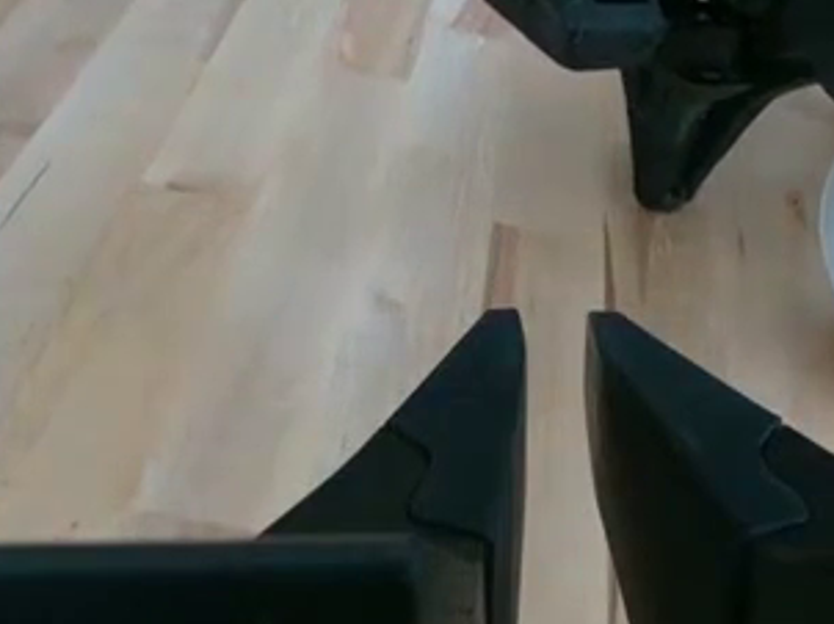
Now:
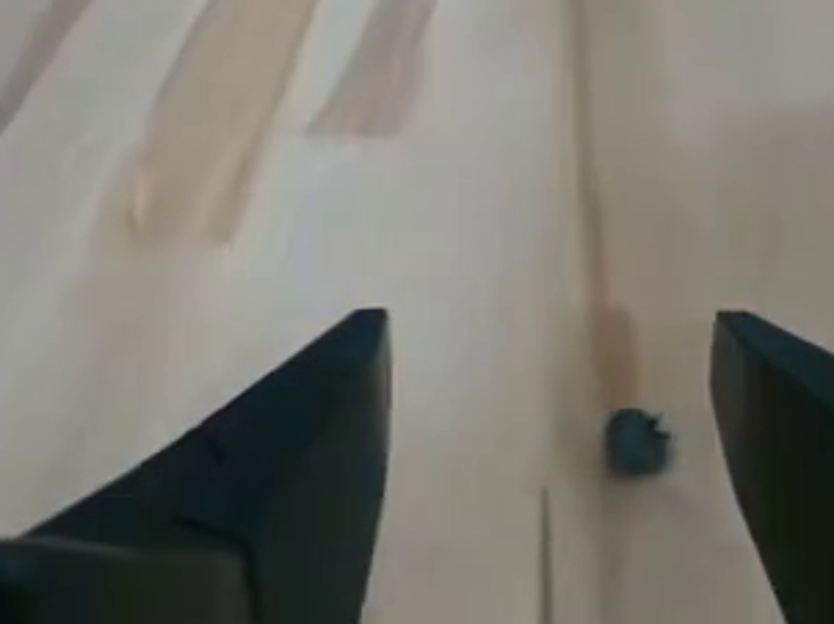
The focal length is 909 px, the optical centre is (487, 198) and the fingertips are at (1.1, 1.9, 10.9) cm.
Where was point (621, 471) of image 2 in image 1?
[643, 201]
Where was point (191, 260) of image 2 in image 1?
[383, 89]
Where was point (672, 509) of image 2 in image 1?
[676, 241]
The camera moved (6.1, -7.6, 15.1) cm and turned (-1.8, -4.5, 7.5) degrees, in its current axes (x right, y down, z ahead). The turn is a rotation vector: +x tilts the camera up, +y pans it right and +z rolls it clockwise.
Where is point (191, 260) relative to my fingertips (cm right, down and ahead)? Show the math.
In image 1: (383, 89)
Lens distortion: small
Corrected for the turn = (383, 89) rotated by (1.8, 4.5, -7.5) degrees = (439, 71)
Shift in x = 439 - 191 = 248 px
Pixels from centre = 439 - 487 = -48 px
Depth = (focal length * move right - pixels from centre * move ahead) / shift = (909 * 6.1 - (-48) * 15.1) / 248 = (5544.9 - (-724.8)) / 248 = 6269.7 / 248 = 25.3 cm
Right of the camera = (x - centre x) * depth / focal length = (191 - 487) * 25.3 / 909 = -8.2 cm
Down from the camera = (y - centre y) * depth / focal length = (260 - 198) * 25.3 / 909 = 1.7 cm
Offset = (right, down, depth) - fingertips = (-8.2, 1.7, 25.3) - (1.1, 1.9, 10.9) = (-9.3, -0.2, 14.4) cm
Between the fingers? no
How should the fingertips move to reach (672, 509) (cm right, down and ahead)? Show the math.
In image 1: (676, 241)
Lens distortion: small
Corrected for the turn = (676, 241) rotated by (1.8, 4.5, -7.5) degrees = (754, 183)
Shift in y = 183 - 509 = -326 px
Pixels from centre = 183 - 198 = -15 px
Depth = (focal length * move down - pixels from centre * move ahead) / shift = (909 * (-7.6) - (-15) * 15.1) / (-326) = (-6908.4 - (-226.5)) / (-326) = -6681.9 / (-326) = 20.5 cm
Right of the camera = (x - centre x) * depth / focal length = (672 - 487) * 20.5 / 909 = 4.2 cm
Down from the camera = (y - centre y) * depth / focal length = (509 - 198) * 20.5 / 909 = 7.0 cm
Offset = (right, down, depth) - fingertips = (4.2, 7.0, 20.5) - (1.1, 1.9, 10.9) = (3.1, 5.1, 9.6) cm
Between the fingers? no
